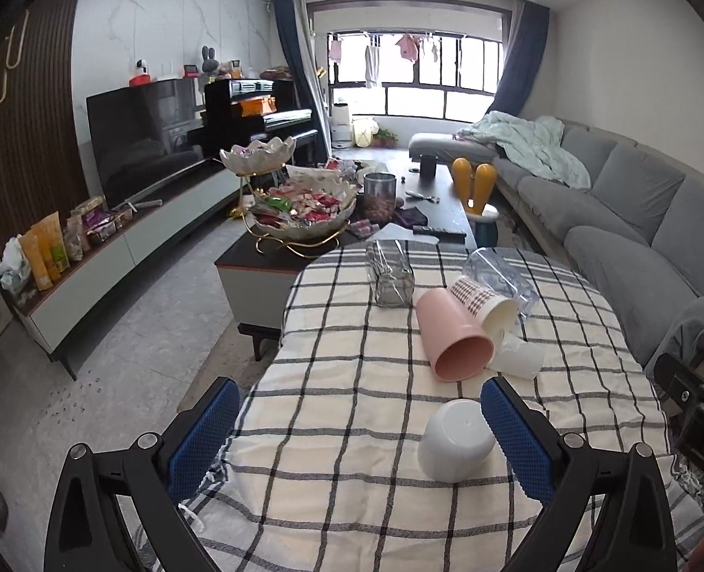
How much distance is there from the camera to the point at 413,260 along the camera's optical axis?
0.52 m

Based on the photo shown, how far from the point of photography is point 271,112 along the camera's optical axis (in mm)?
2119

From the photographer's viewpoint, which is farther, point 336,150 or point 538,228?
point 336,150

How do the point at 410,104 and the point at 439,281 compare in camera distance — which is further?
the point at 410,104

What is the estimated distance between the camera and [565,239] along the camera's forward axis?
3.298 ft

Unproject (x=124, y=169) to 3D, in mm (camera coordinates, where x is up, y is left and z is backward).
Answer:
(708, 1359, -1251)

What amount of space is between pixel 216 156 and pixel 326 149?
1.36m

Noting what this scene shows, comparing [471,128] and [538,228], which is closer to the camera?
[538,228]

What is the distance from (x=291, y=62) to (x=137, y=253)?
9.134 feet

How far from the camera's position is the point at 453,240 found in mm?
772

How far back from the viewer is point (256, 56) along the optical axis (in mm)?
2361

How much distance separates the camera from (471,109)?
3742 millimetres

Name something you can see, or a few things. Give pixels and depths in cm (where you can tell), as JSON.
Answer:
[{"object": "patterned paper cup", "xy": [485, 304], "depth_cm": 33.0}, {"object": "small white cup", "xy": [518, 359], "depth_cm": 29.0}, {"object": "snack bowl", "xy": [302, 211], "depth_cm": 72.0}, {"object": "clear glass container", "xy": [390, 273]}, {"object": "clear plastic cup", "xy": [499, 273]}, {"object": "checked tablecloth", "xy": [345, 402], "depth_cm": 29.7}]

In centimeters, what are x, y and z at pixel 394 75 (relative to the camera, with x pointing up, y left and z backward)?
(323.6, -62.0, -361.0)

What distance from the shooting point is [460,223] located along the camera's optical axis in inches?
34.28

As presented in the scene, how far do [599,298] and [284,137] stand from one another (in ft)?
8.75

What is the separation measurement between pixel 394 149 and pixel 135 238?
12.706 ft

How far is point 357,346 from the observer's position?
1.189 feet
